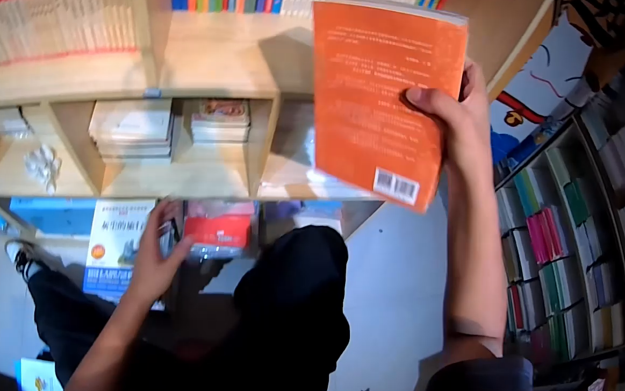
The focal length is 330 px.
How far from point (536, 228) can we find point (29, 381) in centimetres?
183.7

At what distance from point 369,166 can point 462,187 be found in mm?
114

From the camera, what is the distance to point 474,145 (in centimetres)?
29.9

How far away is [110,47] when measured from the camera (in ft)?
1.477

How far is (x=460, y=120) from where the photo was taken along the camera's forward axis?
29.0 centimetres

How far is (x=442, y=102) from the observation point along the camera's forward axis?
0.938 feet

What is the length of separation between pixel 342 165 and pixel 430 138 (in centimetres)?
12.1

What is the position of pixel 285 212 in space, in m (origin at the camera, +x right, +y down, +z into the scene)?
(-0.093, 0.058, 1.150)

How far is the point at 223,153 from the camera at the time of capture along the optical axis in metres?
0.850

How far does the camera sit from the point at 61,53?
0.420 meters

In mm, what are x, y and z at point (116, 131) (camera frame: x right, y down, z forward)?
(-429, -145, 634)

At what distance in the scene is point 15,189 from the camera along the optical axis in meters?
0.629

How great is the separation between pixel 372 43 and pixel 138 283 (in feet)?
1.426

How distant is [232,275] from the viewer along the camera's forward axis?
3.818 ft

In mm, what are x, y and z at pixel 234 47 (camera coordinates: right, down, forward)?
(-125, -259, 527)

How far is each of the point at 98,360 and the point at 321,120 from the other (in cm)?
43.2

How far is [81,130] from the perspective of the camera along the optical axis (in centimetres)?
57.3
